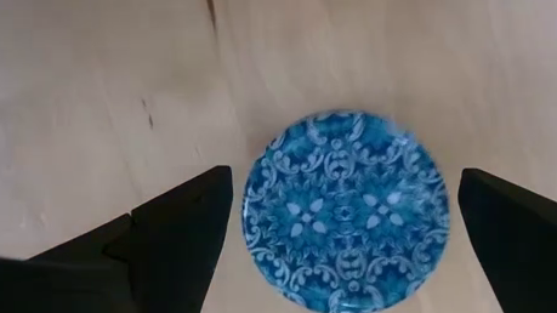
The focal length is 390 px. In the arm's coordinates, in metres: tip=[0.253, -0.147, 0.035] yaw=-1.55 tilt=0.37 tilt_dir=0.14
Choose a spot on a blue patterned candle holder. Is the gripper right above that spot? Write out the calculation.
Blue patterned candle holder: pixel (344, 211)
Where the gripper would land: (343, 181)
Gap right in the picture ≈ 0.000 m
Gap up in the picture ≈ -0.009 m
Picture right, in the arm's axes = (cos(yaw), sin(yaw)) = (cos(-1.55), sin(-1.55)) = (0.021, -1.000)
Picture up, in the arm's axes = (-sin(yaw), cos(yaw)) = (1.000, 0.021)
Move = gap right * picture right + gap up * picture up = 0.000 * (0.021, -1.000) + (-0.009) * (1.000, 0.021) = (-0.009, 0.000) m
Goal = tip + move = (0.253, -0.147) + (-0.009, 0.000) = (0.244, -0.147) m
Length of the move = sqrt((-0.009)^2 + 0.000^2) = 0.009 m
Lined up (within 0.02 m)? 0.009 < 0.02, so yes
